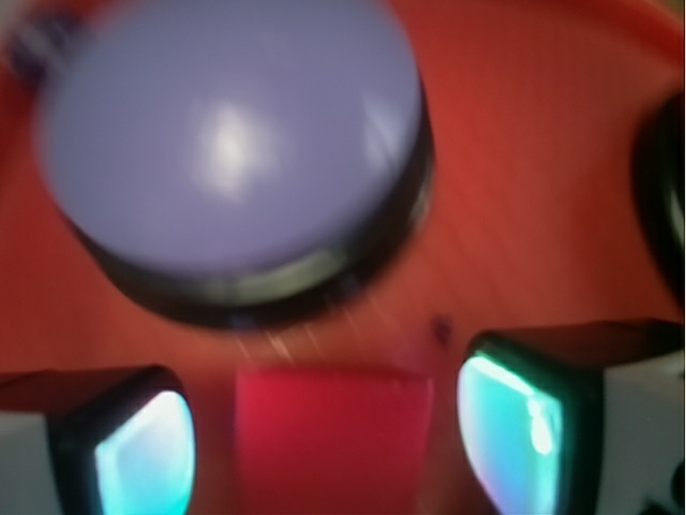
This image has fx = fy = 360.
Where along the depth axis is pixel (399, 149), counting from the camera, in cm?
6.0 cm
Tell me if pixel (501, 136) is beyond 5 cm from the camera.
Yes
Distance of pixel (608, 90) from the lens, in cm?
10.0 cm
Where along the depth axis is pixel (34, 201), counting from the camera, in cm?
9.6 cm
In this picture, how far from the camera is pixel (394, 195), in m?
0.066 m
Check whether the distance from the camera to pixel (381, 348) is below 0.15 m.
Yes
